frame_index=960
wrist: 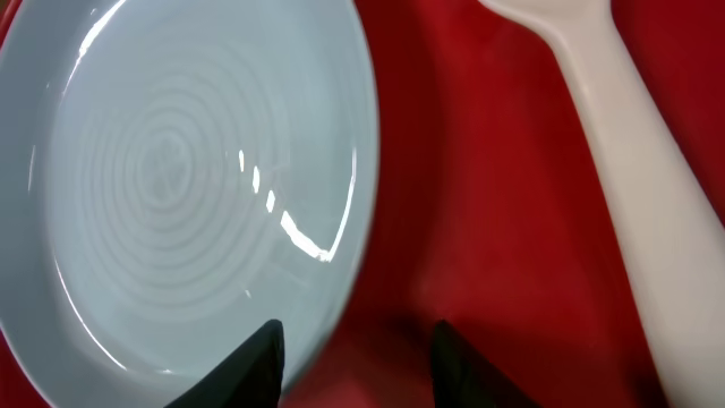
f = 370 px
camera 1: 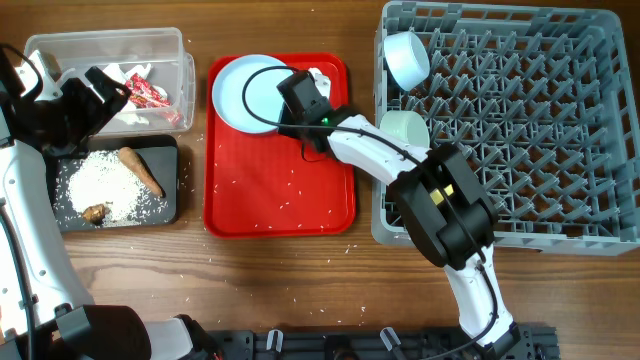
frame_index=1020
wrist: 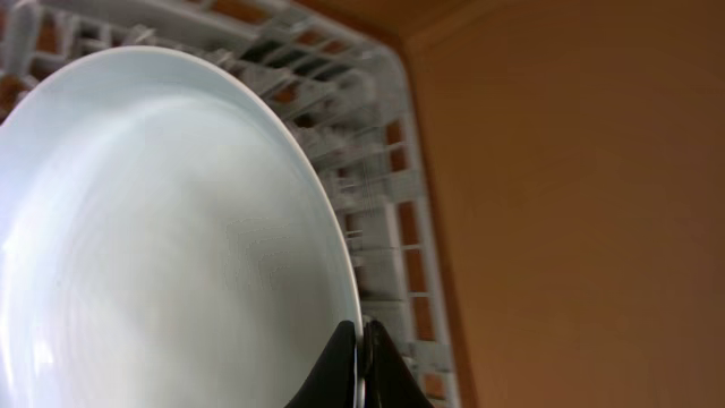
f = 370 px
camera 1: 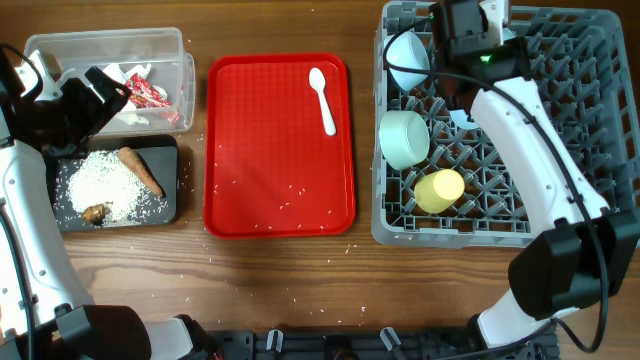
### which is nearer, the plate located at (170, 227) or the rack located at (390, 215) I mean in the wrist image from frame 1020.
plate

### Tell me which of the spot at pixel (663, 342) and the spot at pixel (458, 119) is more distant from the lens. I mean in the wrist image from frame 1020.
spot at pixel (458, 119)

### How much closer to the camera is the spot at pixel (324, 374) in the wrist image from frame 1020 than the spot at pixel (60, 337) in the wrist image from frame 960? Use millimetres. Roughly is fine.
80

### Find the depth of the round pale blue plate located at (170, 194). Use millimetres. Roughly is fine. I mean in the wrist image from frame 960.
129

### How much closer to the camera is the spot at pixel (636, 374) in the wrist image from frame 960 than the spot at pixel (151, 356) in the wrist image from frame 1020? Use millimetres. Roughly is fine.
65

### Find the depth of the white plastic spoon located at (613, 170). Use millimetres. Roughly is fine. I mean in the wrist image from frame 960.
77

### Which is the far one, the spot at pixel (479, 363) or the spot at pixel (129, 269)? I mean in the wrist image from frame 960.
spot at pixel (129, 269)

